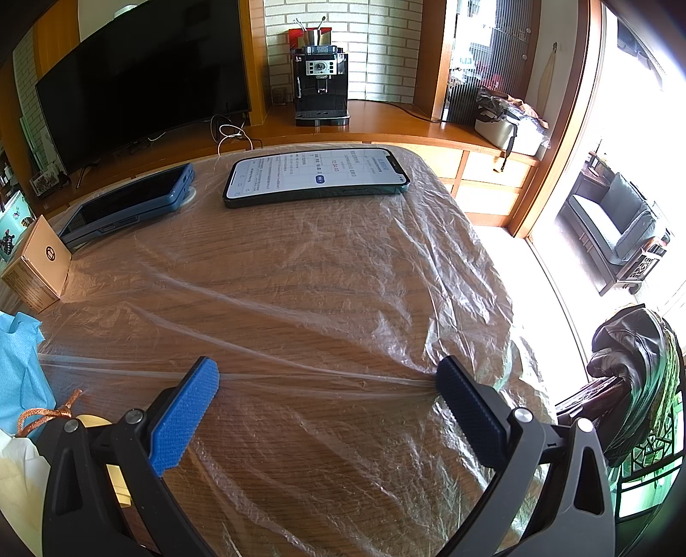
### How far is the blue case at pixel (128, 205) from me, looking through this camera? Tell me briefly. If something is missing from the image, reply null.
From the lens, the blue case at pixel (128, 205) is about 6.5 inches away.

